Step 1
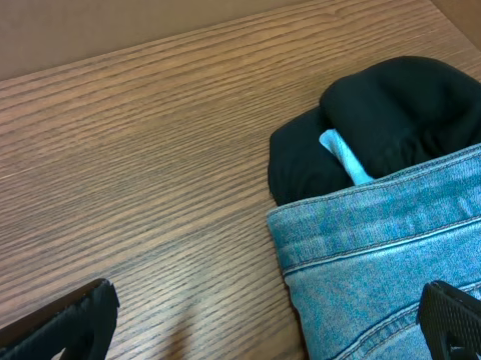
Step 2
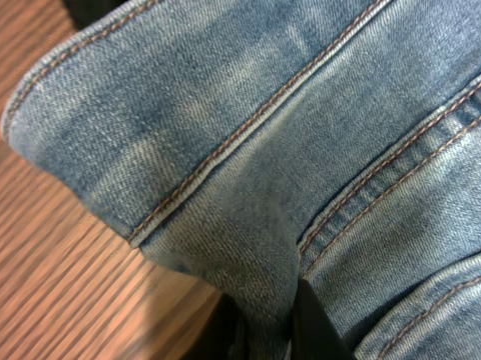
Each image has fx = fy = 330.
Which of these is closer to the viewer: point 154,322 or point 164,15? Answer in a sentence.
That would be point 164,15.
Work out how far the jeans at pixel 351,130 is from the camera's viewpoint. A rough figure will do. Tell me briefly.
Somewhere near 100 mm.
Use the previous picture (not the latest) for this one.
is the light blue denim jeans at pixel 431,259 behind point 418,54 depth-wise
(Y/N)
N.
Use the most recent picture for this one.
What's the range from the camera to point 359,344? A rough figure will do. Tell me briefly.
About 97 mm.
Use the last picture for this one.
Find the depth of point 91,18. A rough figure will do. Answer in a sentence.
I'd say 120 mm.
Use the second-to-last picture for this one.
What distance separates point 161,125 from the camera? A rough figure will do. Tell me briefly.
About 245 mm from the camera.
